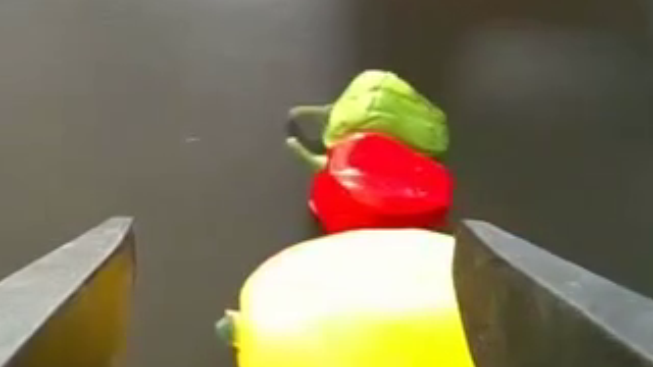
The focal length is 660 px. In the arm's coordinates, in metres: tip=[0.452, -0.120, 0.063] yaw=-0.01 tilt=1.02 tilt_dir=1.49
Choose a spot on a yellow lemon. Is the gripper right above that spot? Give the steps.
Yellow lemon: pixel (343, 329)
Where the gripper would land: (259, 344)
Error right in the picture ~ 0.016 m
Error up in the picture ~ 0.000 m
Picture right, in the arm's axes = (cos(yaw), sin(yaw)) = (cos(-0.01), sin(-0.01)) = (1.000, -0.010)
Picture up, in the arm's axes = (-sin(yaw), cos(yaw)) = (0.010, 1.000)
Move = error right * picture right + error up * picture up = 0.016 * (1.000, -0.010) + 0.000 * (0.010, 1.000) = (0.016, 0.000) m
Goal = tip + move = (0.452, -0.120) + (0.016, 0.000) = (0.468, -0.120) m
Distance to move = sqrt(0.016**2 + 0.000**2) = 0.016 m
Lined up (within 0.02 m)? 0.016 < 0.02, so yes
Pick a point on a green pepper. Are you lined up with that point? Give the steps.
Green pepper: pixel (380, 105)
Where the gripper would land: (259, 344)
Error right in the picture ~ 0.040 m
Error up in the picture ~ 0.078 m
Picture right, in the arm's axes = (cos(yaw), sin(yaw)) = (cos(-0.01), sin(-0.01)) = (1.000, -0.010)
Picture up, in the arm's axes = (-sin(yaw), cos(yaw)) = (0.010, 1.000)
Move = error right * picture right + error up * picture up = 0.040 * (1.000, -0.010) + 0.078 * (0.010, 1.000) = (0.041, 0.078) m
Goal = tip + move = (0.452, -0.120) + (0.041, 0.078) = (0.493, -0.042) m
Distance to move = sqrt(0.041**2 + 0.078**2) = 0.088 m
Lined up (within 0.02 m)? 0.088 >= 0.02, so no
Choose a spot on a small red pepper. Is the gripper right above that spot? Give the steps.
Small red pepper: pixel (380, 186)
Where the gripper would land: (259, 344)
Error right in the picture ~ 0.036 m
Error up in the picture ~ 0.048 m
Picture right, in the arm's axes = (cos(yaw), sin(yaw)) = (cos(-0.01), sin(-0.01)) = (1.000, -0.010)
Picture up, in the arm's axes = (-sin(yaw), cos(yaw)) = (0.010, 1.000)
Move = error right * picture right + error up * picture up = 0.036 * (1.000, -0.010) + 0.048 * (0.010, 1.000) = (0.036, 0.048) m
Goal = tip + move = (0.452, -0.120) + (0.036, 0.048) = (0.488, -0.072) m
Distance to move = sqrt(0.036**2 + 0.048**2) = 0.060 m
Lined up (within 0.02 m)? 0.060 >= 0.02, so no
